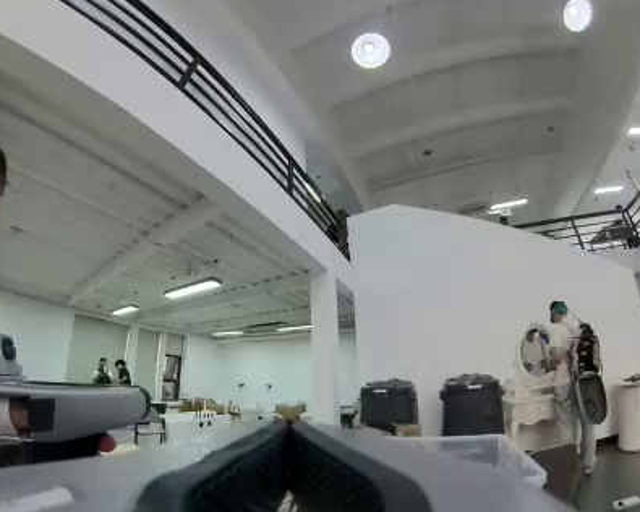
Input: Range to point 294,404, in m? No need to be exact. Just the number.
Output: 5.2
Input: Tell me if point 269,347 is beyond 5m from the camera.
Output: Yes.
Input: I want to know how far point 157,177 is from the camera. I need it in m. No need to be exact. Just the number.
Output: 1.7
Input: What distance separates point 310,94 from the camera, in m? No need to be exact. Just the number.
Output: 4.2
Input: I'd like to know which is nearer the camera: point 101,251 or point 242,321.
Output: point 101,251
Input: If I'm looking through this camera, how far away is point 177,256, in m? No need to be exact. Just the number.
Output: 2.8
